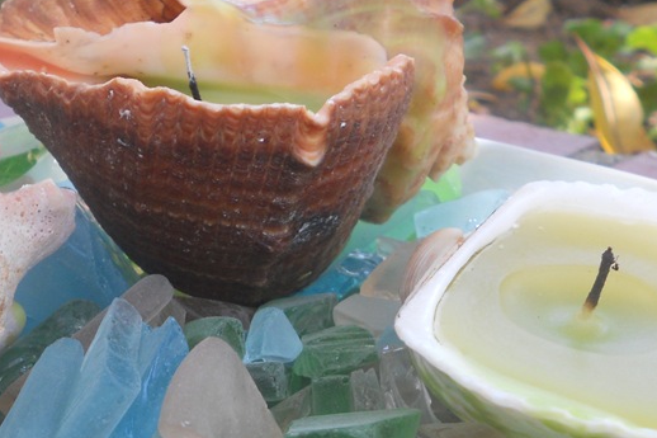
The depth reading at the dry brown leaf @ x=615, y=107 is 21 inches.
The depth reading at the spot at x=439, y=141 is 14 inches.
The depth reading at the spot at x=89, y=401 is 12 inches.
